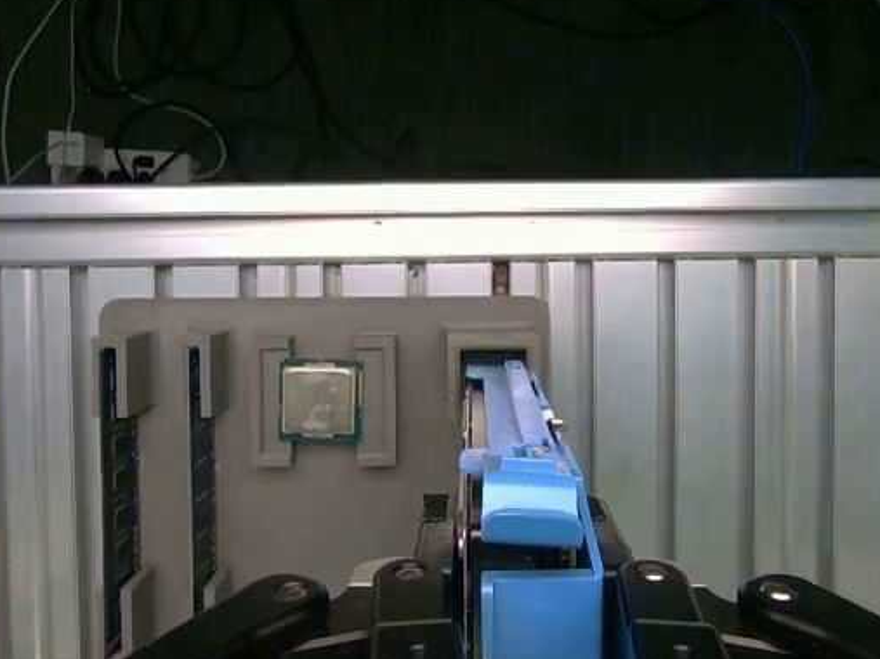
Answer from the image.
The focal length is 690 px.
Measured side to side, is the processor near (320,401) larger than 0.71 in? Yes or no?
yes

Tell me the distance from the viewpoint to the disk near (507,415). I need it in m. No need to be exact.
0.19 m

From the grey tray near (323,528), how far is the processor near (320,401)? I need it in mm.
64 mm

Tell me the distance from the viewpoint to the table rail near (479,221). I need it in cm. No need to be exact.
33 cm

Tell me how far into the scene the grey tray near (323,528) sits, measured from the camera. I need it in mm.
321 mm

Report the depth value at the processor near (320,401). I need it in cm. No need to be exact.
31 cm

